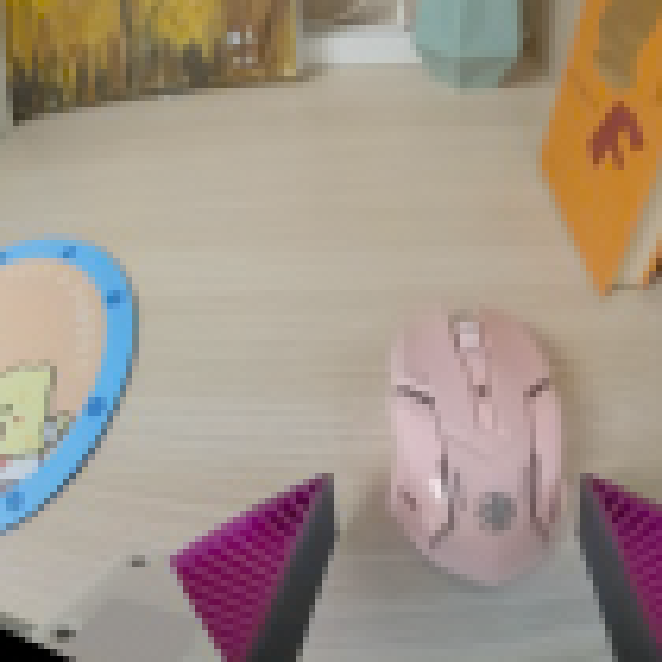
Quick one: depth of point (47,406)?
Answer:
About 255 mm
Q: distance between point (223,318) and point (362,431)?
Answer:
About 99 mm
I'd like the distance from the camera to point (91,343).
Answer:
About 281 mm
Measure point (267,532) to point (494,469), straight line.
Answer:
About 83 mm
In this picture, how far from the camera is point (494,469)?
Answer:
About 175 mm
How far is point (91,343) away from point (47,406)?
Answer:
About 44 mm
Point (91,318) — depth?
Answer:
About 294 mm
